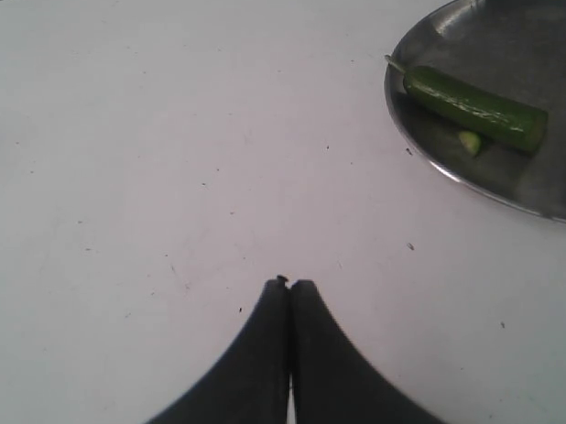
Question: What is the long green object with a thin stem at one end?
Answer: It is a green vegetable that looks like a cucumber or a pepper.

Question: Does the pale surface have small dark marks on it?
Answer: Yes, small dark marks are scattered across it.

Question: What is the Euclidean distance between the vegetable @ (473, 107) and the plate @ (532, 57)?
Answer: ~10.3cm.

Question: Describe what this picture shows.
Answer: A pale, speckled surface has a round grey metal dish at the upper right with a green vegetable and a small green piece in it, and a dark pointed shape reaches in from the bottom edge.

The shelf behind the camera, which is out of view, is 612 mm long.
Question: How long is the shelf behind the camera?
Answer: The shelf is 612 mm long.

